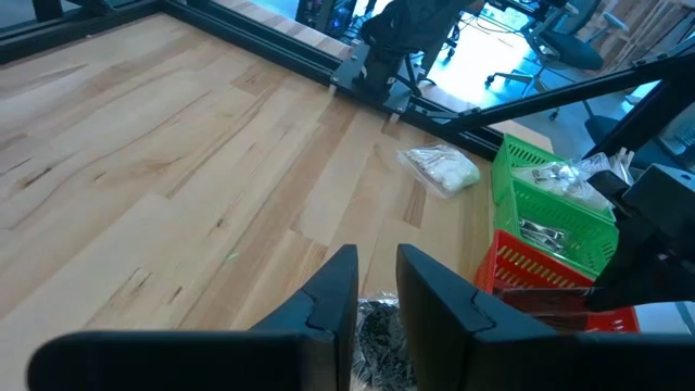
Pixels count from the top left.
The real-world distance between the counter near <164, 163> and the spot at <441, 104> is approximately 44.4 cm.
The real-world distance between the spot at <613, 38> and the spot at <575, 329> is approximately 497.8 cm.
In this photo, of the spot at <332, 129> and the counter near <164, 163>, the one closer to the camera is the counter near <164, 163>.
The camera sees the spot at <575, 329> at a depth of 33.7 cm.
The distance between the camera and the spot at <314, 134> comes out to 47.1 cm.
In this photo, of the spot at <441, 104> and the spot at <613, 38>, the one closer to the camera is the spot at <441, 104>.
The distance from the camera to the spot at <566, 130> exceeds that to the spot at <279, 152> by 242.0 cm.
